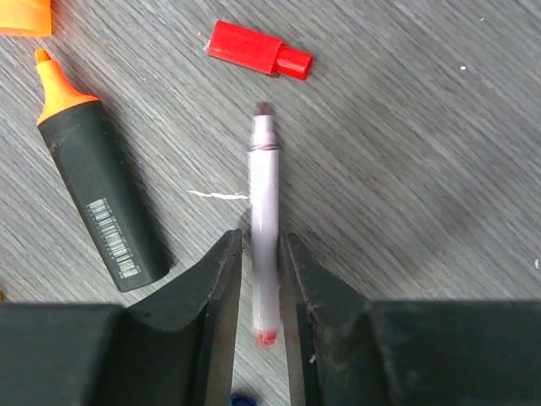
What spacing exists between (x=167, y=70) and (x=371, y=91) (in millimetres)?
76

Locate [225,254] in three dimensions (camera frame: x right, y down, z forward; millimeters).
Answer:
(-13, 15, 118)

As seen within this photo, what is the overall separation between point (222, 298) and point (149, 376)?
0.149 feet

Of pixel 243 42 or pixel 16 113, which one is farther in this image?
pixel 16 113

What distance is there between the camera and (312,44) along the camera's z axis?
0.449ft

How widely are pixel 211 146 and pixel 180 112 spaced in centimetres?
1.8

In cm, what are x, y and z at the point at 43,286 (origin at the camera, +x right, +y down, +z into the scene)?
(-10.4, 3.8, 18.3)

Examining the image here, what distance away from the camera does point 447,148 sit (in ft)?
0.438

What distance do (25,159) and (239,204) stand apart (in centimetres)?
9.9

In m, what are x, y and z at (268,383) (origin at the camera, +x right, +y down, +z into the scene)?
(-0.001, 0.074, 0.166)

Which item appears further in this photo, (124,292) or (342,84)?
(124,292)

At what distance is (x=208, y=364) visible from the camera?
8.1cm

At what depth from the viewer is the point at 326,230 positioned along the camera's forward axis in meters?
0.148

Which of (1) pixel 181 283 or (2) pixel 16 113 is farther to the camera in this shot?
(2) pixel 16 113

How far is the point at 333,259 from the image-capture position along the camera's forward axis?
15.0cm

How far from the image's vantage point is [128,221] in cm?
15.2

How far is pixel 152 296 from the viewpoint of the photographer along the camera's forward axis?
86 millimetres

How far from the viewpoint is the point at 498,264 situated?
137mm

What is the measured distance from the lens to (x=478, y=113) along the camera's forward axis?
130 millimetres

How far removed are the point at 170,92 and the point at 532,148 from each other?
0.127 m

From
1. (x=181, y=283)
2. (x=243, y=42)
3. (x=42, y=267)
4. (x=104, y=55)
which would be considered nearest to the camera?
(x=181, y=283)

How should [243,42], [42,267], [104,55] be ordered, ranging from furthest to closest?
[42,267] → [104,55] → [243,42]

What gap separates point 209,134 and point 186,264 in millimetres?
54
